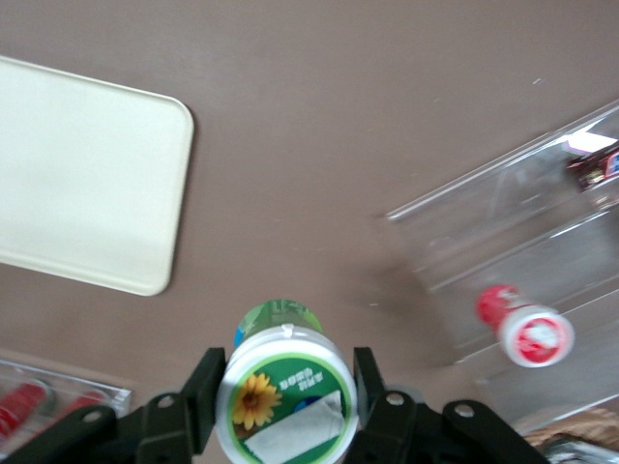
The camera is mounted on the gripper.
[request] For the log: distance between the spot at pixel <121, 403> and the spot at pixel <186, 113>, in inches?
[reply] Roughly 16.9 inches in a straight line.
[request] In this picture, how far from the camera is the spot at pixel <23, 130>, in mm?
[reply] Around 487 millimetres.
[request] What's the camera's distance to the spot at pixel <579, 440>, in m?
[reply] The camera is 0.482 metres from the spot at pixel <579, 440>.
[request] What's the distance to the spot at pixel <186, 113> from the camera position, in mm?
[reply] Approximately 473 millimetres.
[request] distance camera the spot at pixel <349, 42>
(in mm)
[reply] It's about 456 millimetres away.
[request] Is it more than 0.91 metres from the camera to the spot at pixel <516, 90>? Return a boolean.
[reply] false
